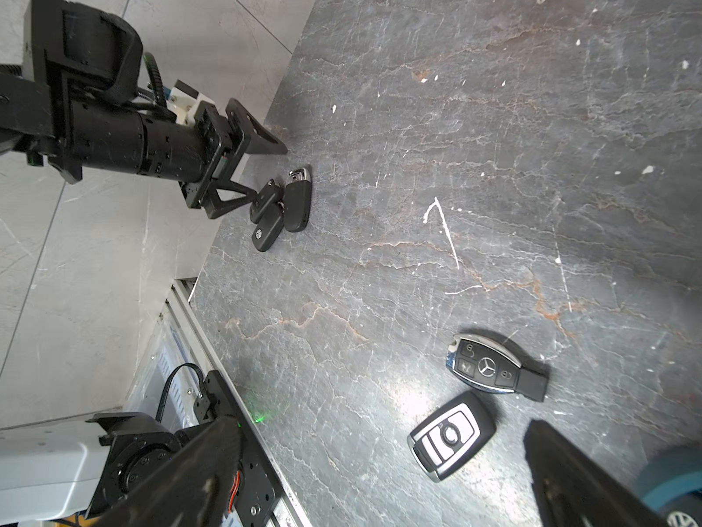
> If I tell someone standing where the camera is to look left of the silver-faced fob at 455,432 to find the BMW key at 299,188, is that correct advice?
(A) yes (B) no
(A) yes
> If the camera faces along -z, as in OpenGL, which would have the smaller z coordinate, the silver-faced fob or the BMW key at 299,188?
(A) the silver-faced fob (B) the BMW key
(B) the BMW key
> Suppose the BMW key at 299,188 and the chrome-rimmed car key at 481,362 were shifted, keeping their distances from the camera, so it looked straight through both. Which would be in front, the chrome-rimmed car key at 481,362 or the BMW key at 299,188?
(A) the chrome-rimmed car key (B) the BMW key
(A) the chrome-rimmed car key
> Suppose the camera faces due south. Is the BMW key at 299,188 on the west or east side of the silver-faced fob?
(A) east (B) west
(A) east
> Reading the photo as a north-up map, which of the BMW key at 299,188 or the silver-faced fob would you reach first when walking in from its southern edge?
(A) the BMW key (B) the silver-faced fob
(B) the silver-faced fob
